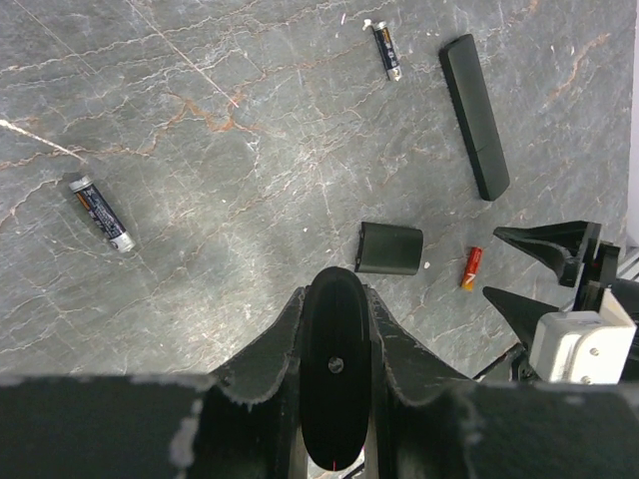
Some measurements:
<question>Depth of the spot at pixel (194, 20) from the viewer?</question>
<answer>roughly 240 millimeters</answer>
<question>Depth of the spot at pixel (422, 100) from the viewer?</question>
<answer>roughly 350 millimeters</answer>
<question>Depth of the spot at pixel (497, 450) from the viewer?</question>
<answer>roughly 31 millimeters</answer>
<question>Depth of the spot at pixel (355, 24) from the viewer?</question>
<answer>roughly 302 millimeters</answer>
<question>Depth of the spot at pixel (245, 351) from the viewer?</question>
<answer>roughly 92 millimeters</answer>
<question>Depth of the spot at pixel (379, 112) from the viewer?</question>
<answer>roughly 325 millimeters</answer>
